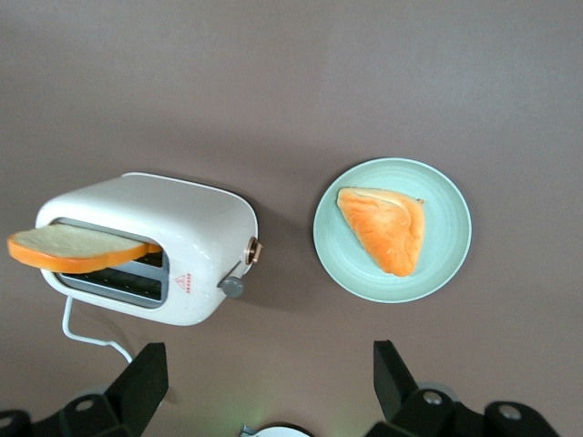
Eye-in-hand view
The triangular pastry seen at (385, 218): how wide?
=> 3.8in
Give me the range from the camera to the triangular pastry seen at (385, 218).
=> 17.0in
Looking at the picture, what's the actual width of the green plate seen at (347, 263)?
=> 7.9in
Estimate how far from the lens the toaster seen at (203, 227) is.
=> 15.0in
